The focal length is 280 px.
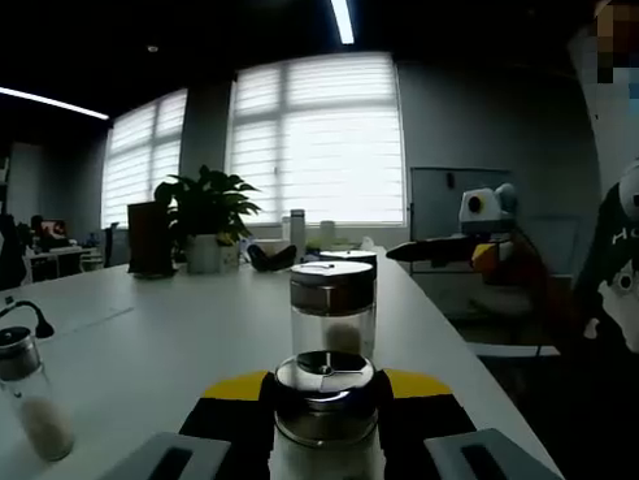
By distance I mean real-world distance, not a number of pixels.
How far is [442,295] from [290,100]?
2.33 metres

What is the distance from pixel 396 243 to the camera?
2.29m

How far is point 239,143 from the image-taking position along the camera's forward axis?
268.0 centimetres

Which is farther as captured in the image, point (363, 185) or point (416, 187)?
point (363, 185)

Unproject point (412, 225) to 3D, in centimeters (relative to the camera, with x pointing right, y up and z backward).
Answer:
(73.2, 11.7, -208.6)

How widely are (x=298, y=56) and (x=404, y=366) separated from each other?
3.01 meters

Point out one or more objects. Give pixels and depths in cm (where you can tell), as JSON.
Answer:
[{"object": "black cable", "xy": [46, 328]}, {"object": "small glass seasoning bottle", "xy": [322, 444]}, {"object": "potted plant", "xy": [205, 210], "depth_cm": 86.4}, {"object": "taller bottle", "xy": [333, 314], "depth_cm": 15.6}, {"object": "white table", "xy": [164, 346], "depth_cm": 29.5}]

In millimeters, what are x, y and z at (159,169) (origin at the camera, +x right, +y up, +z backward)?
(-2018, 899, -2960)

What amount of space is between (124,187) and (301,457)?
417.5 centimetres

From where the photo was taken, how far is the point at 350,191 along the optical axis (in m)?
2.44

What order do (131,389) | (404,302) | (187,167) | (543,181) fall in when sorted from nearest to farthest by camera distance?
(131,389) < (404,302) < (543,181) < (187,167)

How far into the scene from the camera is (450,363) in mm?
251

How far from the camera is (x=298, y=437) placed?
0.266ft

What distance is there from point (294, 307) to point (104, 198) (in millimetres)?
4530

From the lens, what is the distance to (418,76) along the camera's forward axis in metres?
2.17

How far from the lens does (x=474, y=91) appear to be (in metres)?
2.03

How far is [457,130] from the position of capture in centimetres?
211.2

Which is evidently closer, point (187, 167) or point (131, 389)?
point (131, 389)
